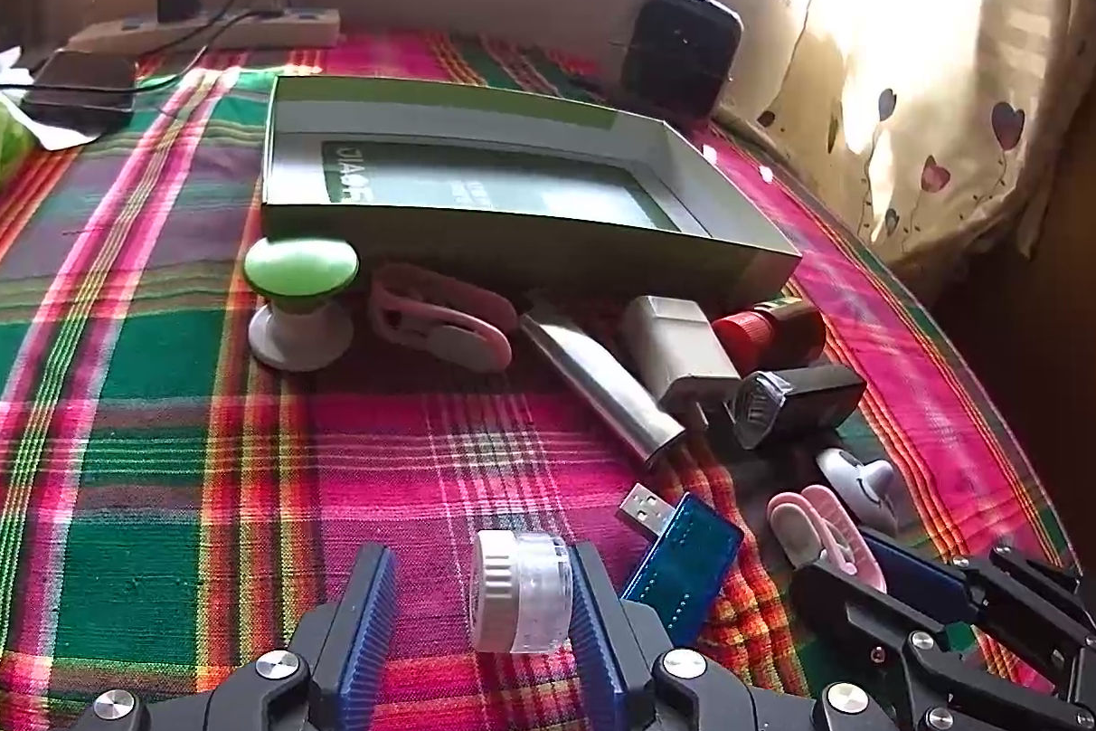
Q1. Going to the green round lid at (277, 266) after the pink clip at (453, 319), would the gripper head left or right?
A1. left

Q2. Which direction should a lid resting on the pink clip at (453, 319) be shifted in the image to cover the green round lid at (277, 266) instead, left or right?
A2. left

